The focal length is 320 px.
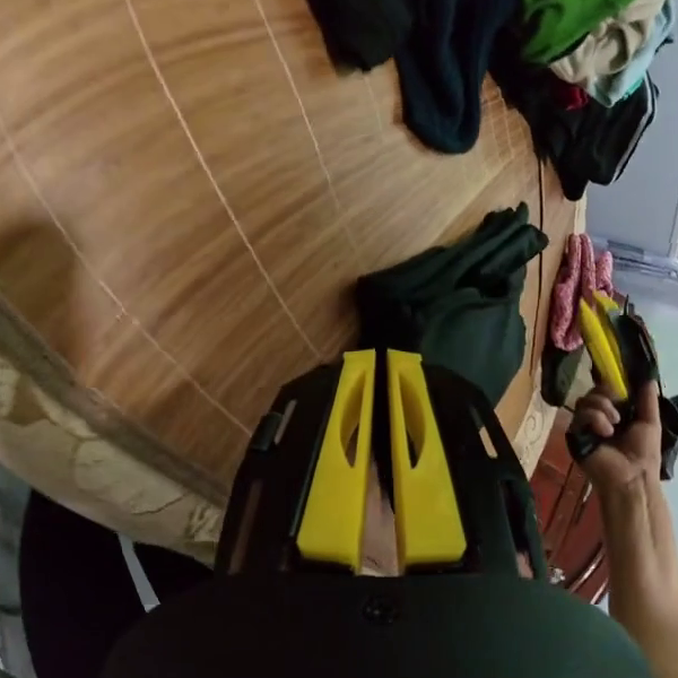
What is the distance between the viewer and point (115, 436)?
115 mm

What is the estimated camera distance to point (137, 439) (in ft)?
0.40

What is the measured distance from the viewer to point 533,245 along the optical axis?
0.32 meters

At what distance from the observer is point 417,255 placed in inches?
9.89
